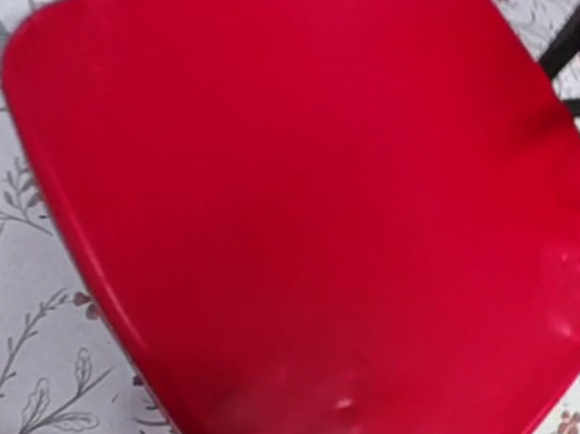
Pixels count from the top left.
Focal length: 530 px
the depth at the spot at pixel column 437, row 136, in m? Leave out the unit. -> 0.159
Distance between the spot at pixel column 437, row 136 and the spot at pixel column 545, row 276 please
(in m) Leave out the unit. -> 0.059
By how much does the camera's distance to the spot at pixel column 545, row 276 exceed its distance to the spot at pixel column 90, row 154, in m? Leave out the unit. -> 0.035
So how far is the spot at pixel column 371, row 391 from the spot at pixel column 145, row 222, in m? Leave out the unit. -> 0.071
